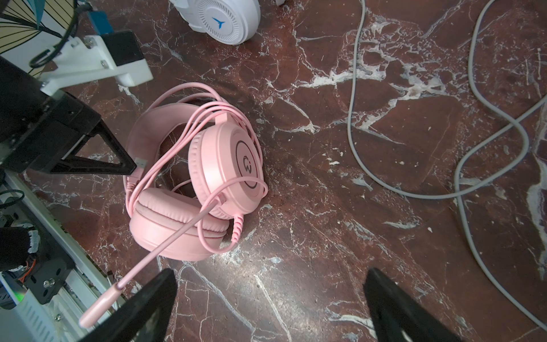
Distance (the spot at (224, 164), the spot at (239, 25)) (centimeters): 19.4
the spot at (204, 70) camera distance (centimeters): 32.0
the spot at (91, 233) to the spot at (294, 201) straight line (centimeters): 33.7
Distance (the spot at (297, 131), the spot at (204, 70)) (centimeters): 18.7
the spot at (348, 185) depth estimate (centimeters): 24.2
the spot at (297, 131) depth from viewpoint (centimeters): 26.8
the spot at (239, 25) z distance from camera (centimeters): 25.8
